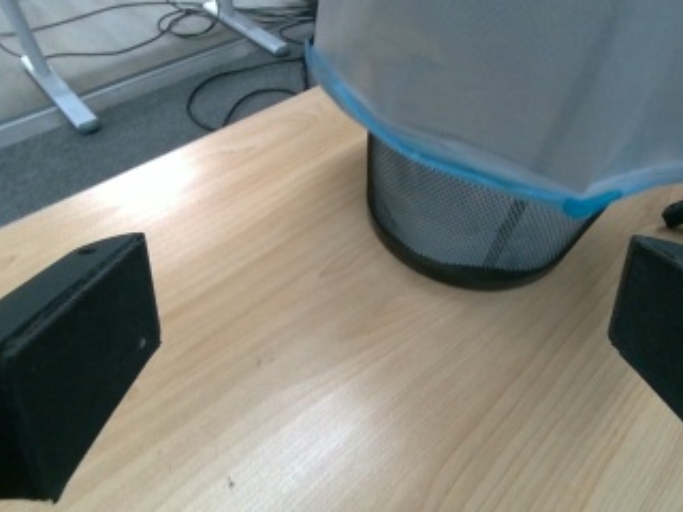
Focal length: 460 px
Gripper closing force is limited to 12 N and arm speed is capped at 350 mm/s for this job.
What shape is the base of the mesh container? Round
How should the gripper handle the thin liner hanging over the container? Pinch it gently by its edge and lift slowly so it doesn't tear or snag.
i need the depth for the bin near column 468, row 229
Report lengths in m. 0.324
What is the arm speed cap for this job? 350 mm/s
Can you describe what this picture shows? A dark mesh bin with a translucent, blue-edged liner over it stands on a light wooden table between two black gripper fingers, with cables and metal legs on the floor behind.
